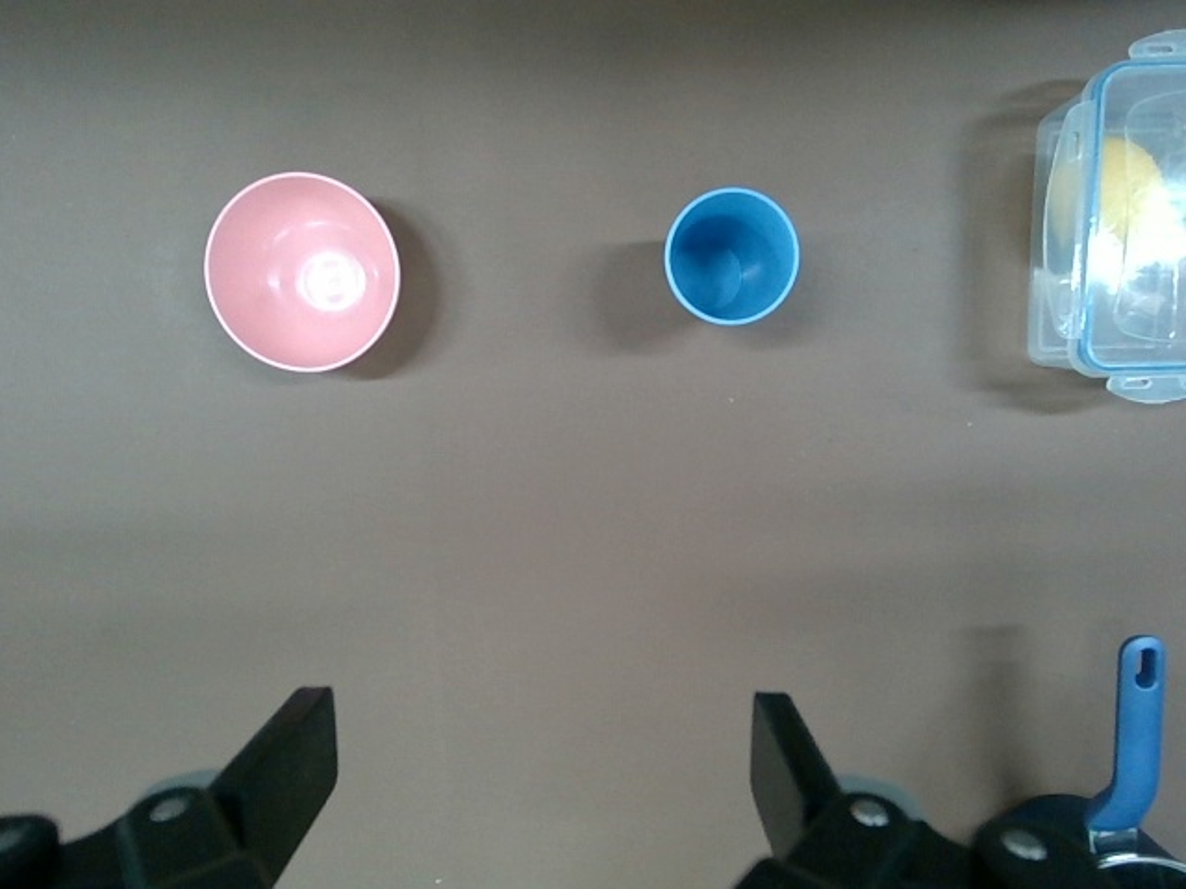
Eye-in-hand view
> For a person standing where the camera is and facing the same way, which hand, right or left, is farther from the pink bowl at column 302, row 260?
right
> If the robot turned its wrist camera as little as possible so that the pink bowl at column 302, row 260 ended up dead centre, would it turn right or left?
left
